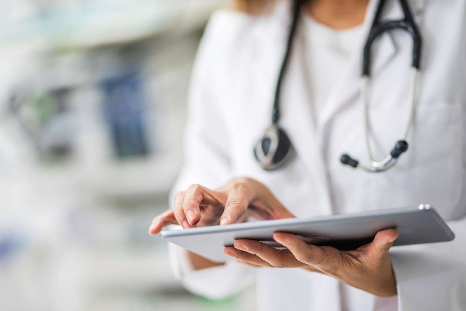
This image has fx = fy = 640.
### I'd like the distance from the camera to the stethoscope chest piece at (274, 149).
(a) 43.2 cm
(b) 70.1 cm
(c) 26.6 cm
(b) 70.1 cm

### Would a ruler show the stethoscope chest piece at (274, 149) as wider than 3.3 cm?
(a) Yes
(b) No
(a) Yes

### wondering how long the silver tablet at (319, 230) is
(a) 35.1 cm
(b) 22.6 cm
(b) 22.6 cm

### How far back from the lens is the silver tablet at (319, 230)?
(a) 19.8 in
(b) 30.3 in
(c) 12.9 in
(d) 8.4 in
(a) 19.8 in

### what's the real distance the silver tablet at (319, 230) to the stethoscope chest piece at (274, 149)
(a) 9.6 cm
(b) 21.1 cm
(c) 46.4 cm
(b) 21.1 cm

